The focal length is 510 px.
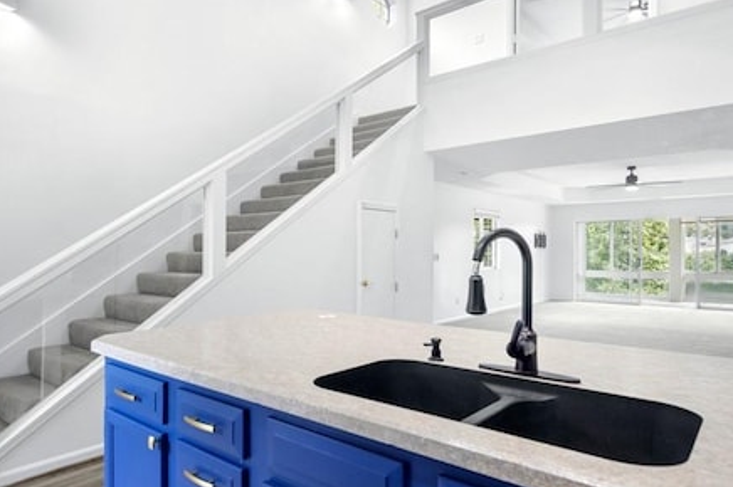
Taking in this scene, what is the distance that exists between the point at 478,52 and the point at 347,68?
3135 mm

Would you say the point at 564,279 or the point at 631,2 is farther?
the point at 564,279

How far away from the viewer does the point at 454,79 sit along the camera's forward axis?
18.5ft

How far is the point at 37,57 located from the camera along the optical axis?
3703mm

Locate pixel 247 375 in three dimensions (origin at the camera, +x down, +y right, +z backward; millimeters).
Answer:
(336, -303, -1270)

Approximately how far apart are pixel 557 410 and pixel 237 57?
5001 millimetres

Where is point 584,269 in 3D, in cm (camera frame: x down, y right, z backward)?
(66, 520, -1281)

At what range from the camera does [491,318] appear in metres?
9.22

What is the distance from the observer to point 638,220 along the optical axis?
12010 millimetres

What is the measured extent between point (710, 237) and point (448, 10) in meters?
8.77

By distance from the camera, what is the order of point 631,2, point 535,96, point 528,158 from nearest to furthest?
point 535,96
point 528,158
point 631,2

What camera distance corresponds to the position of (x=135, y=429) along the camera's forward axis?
1569 millimetres

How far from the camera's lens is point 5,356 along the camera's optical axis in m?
2.60

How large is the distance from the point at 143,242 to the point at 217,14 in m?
2.79

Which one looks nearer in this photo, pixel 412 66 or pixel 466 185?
pixel 412 66

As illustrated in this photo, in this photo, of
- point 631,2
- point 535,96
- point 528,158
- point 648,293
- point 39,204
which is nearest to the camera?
point 39,204

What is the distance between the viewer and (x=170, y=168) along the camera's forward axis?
4571 mm

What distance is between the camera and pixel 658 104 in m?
4.38

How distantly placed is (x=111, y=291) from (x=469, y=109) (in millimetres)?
3906

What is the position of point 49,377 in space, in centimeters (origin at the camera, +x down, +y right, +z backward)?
(76, -180, -275)

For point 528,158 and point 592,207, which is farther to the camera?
point 592,207

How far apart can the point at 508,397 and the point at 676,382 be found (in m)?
0.41

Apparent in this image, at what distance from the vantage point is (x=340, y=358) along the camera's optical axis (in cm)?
154
